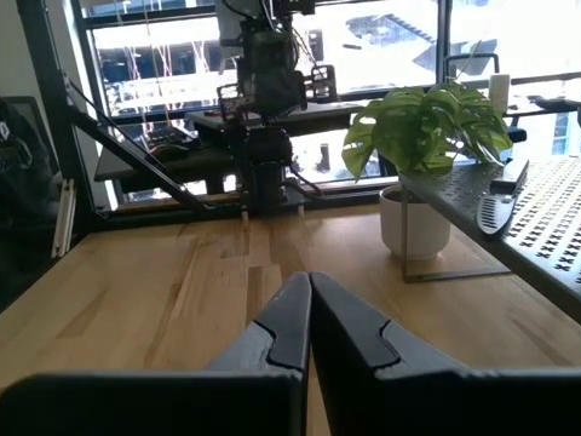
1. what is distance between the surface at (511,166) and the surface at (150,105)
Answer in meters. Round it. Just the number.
3.53
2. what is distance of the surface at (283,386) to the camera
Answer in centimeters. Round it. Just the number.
3
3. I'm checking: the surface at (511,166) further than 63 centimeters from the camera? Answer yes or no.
No.
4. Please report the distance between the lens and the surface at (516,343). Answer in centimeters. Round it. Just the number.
36
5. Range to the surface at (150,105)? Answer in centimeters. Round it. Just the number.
346
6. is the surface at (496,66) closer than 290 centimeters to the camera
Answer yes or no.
No.
